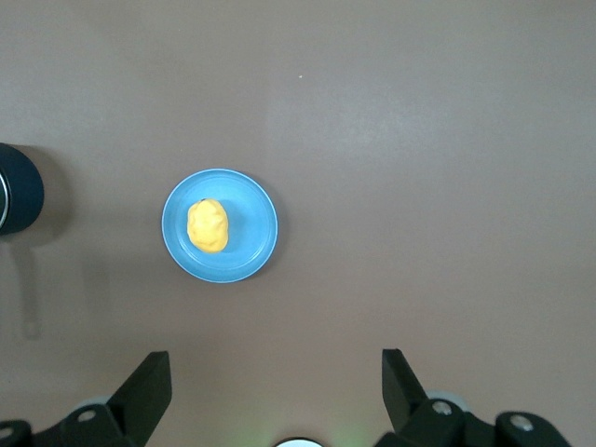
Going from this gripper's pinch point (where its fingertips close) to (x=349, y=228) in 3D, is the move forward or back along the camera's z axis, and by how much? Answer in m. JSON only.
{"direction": "forward", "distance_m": 0.473}

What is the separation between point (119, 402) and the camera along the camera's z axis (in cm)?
11.4

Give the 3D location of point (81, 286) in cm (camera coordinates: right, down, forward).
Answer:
(-40.2, 11.3, 65.6)

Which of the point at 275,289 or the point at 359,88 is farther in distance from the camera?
the point at 275,289

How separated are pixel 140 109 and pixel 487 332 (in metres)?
0.740

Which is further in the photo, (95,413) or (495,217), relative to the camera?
(495,217)

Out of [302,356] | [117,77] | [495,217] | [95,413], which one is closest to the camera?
[95,413]

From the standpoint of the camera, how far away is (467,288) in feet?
2.151

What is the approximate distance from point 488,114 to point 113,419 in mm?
668

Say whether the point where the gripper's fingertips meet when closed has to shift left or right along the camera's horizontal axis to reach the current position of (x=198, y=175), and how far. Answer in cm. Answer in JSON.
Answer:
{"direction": "left", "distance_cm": 15.9}

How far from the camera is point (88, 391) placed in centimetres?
69.3

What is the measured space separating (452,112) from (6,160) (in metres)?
0.716

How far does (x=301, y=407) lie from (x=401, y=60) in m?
0.657

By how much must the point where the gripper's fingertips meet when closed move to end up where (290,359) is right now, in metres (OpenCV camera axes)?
(-0.009, 0.195, 0.516)

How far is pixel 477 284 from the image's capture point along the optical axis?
0.655m

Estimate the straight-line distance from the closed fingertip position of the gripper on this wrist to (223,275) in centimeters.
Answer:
48.7

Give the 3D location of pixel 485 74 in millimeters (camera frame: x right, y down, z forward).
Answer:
(307, -249, 593)

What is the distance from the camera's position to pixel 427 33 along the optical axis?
22.93 inches

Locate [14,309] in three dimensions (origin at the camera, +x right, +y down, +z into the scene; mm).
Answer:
(-532, 157, 664)

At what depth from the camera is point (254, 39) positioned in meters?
0.584

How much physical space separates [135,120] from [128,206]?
0.485 feet

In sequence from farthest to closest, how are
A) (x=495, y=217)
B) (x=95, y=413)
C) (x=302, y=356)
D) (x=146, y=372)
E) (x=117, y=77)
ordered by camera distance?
(x=302, y=356) > (x=495, y=217) > (x=117, y=77) > (x=146, y=372) > (x=95, y=413)

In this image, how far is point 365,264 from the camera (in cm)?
64.8

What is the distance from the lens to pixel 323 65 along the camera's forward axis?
591mm

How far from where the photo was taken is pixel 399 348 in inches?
26.63

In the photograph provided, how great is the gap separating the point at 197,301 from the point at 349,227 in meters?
0.307

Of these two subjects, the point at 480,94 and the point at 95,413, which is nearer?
the point at 95,413
